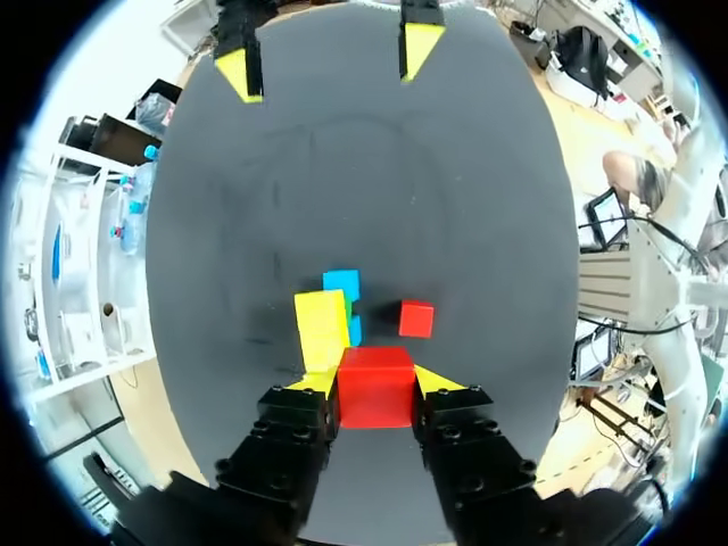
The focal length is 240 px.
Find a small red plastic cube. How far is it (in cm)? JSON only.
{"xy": [418, 315], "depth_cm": 22.1}
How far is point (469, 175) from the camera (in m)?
0.241
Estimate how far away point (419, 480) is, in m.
0.256
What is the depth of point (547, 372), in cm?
24.0
